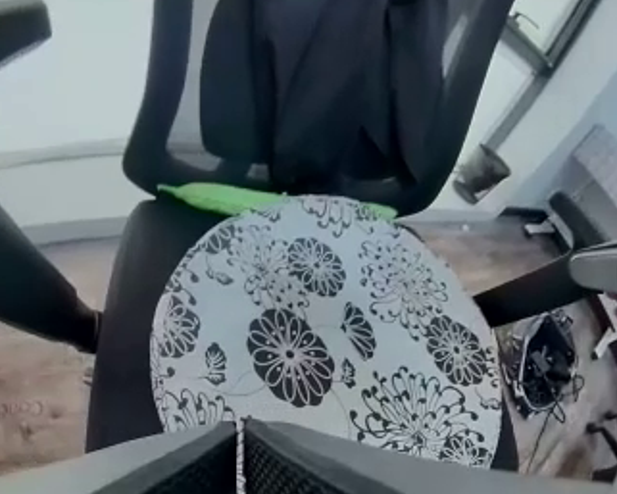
What's the depth to pixel x=264, y=223 in cm? -> About 34.6 cm.
What's the depth to pixel x=329, y=181 in cm? -> About 41.1 cm.
What's the depth to pixel x=425, y=277 in cm? -> About 39.5 cm.
What's the depth to pixel x=210, y=91 in cm? -> About 28.5 cm.
What's the depth to pixel x=235, y=321 in cm? -> About 26.6 cm.
What's the depth to pixel x=222, y=189 in cm? -> About 36.8 cm.
Judging from the image, how far is pixel x=210, y=91 from pixel x=264, y=223 in cm? -> They're about 16.2 cm apart.
